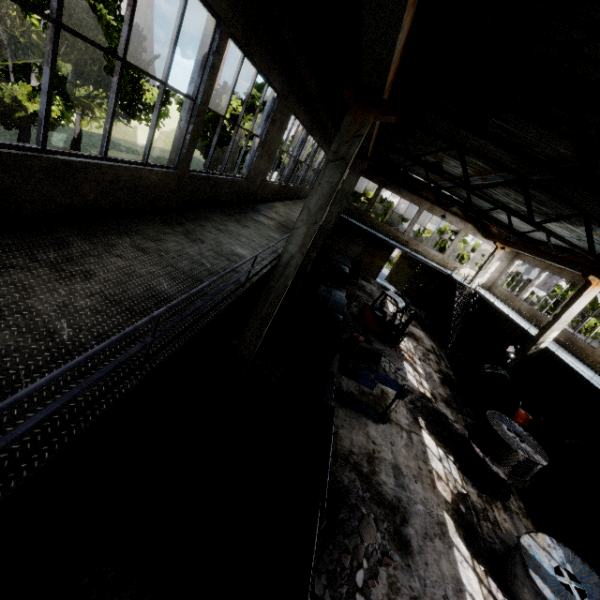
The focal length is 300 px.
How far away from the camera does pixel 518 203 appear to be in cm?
1675

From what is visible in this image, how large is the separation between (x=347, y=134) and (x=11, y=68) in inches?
580

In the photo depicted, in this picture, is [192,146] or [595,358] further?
[595,358]

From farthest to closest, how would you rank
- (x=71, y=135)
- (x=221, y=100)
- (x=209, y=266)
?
1. (x=71, y=135)
2. (x=221, y=100)
3. (x=209, y=266)

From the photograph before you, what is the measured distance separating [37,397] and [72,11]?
17.7 m

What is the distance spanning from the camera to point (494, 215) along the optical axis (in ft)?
79.8

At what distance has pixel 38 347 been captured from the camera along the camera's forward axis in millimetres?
2441

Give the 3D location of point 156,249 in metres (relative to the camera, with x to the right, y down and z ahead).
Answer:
(-2.31, -0.81, 4.82)

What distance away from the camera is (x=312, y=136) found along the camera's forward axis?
51.5 ft

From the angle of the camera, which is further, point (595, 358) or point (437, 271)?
point (437, 271)

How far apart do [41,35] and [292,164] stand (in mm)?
11201

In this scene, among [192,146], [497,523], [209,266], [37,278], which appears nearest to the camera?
[37,278]

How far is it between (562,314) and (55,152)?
1931 centimetres

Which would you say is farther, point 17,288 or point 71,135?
point 71,135

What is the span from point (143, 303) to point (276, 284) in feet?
12.1

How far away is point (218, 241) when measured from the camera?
6.47 m

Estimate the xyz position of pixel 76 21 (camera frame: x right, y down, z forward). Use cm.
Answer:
(-926, -1155, 1242)

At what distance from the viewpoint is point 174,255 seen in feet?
16.2

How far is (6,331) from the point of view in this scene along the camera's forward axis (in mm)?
2430

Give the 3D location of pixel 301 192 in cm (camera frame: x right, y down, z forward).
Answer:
(10, -733, 2048)

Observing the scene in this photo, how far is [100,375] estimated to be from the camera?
79.2 inches

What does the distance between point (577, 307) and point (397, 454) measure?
39.5ft

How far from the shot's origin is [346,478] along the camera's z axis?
7.82 m
